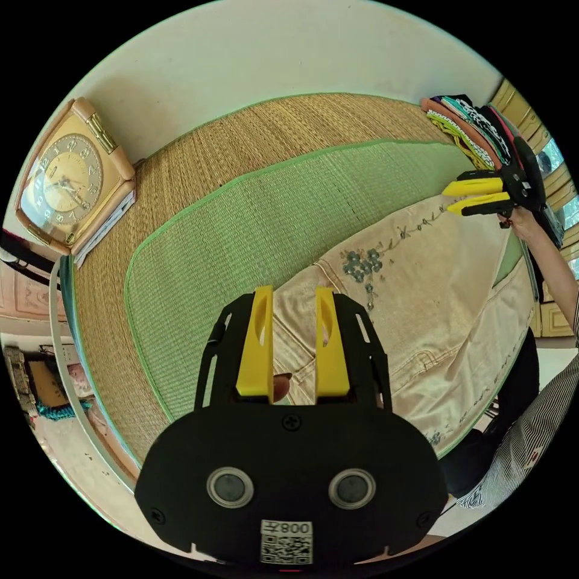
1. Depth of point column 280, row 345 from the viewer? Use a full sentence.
From the viewpoint of this photo, point column 280, row 345 is 21.3 cm away.
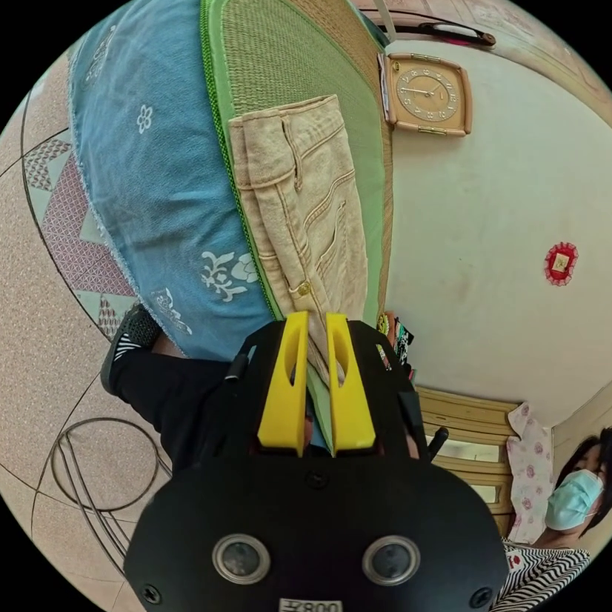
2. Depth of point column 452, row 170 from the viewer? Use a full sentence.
From the viewpoint of this photo, point column 452, row 170 is 67.8 cm away.
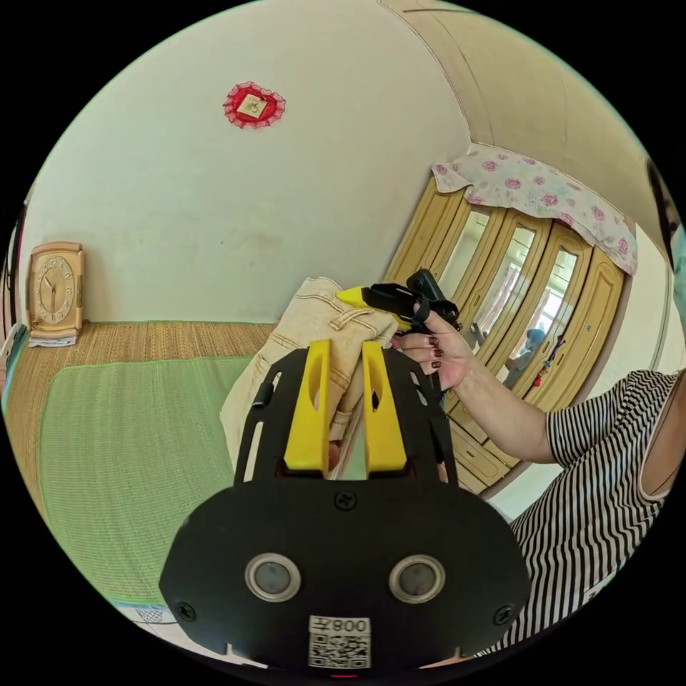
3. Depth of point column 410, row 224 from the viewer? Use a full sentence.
From the viewpoint of this photo, point column 410, row 224 is 137.1 cm away.
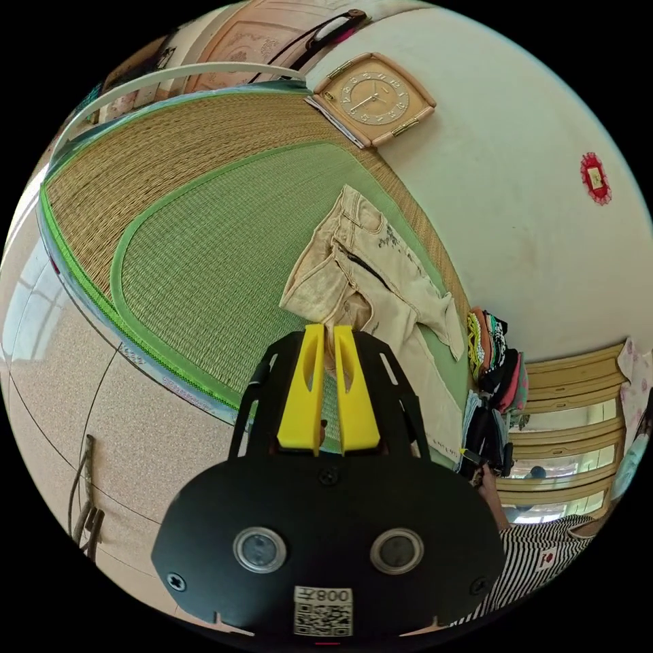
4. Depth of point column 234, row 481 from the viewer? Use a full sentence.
From the viewpoint of this photo, point column 234, row 481 is 4.3 cm away.
